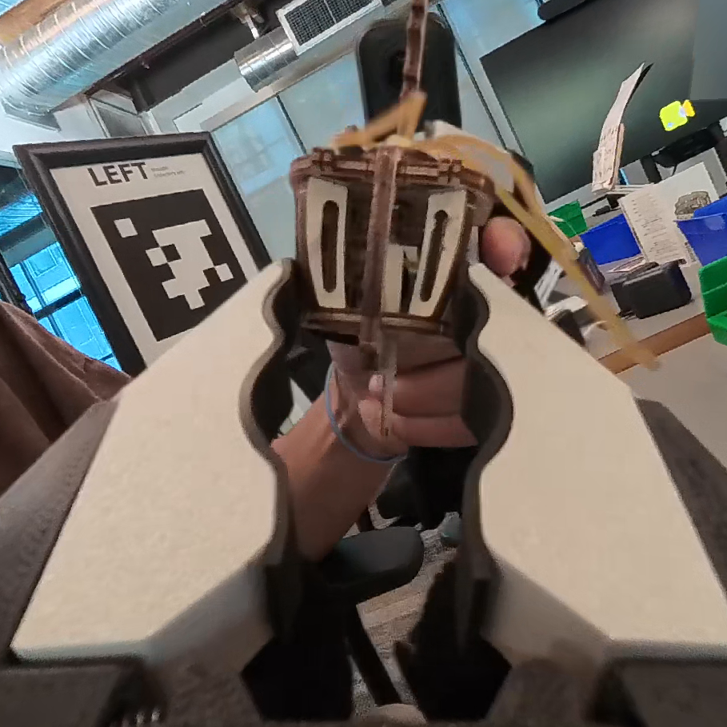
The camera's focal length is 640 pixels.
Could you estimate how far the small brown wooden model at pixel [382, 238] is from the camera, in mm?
Roughly 122mm.
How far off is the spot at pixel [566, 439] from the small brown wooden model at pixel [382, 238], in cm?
About 5cm.
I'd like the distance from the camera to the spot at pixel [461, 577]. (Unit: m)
Somewhere near 0.08m.
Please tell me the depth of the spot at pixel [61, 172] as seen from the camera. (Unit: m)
That's 0.64m.
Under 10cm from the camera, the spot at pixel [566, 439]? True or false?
true
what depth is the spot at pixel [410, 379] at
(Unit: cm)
Depth: 25cm.
